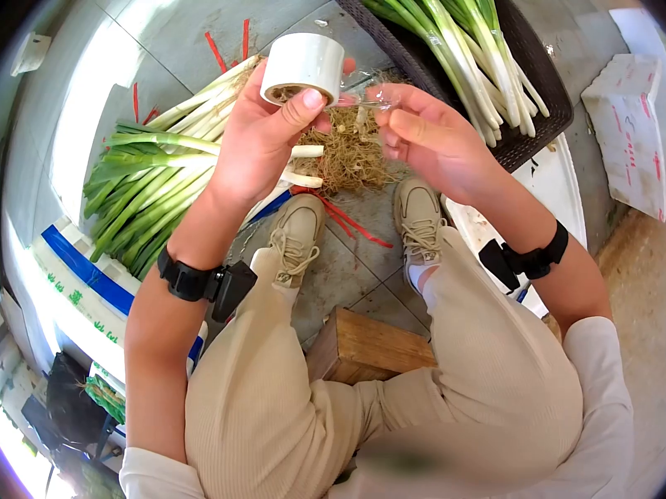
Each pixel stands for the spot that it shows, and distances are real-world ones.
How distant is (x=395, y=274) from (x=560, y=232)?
0.449 meters

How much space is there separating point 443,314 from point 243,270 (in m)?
0.279

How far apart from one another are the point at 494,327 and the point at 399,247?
0.376 m

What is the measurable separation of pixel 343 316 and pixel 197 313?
415mm

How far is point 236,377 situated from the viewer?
0.212 meters

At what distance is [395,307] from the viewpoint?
66.2cm

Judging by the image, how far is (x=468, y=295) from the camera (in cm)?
30.5

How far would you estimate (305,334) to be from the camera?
27.57 inches

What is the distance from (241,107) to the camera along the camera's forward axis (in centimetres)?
17.8

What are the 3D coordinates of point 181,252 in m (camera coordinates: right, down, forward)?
(-0.145, 0.002, 0.215)

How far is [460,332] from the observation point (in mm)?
288

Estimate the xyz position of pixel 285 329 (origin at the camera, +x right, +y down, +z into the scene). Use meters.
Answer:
(-0.069, 0.114, 0.352)

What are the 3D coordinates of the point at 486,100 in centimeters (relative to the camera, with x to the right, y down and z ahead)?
(31.4, -31.7, 39.9)

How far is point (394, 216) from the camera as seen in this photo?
0.557 meters

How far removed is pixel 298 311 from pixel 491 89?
2.469ft

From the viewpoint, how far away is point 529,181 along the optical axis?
519mm

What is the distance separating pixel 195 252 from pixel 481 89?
0.575m

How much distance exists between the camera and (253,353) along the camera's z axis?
250mm
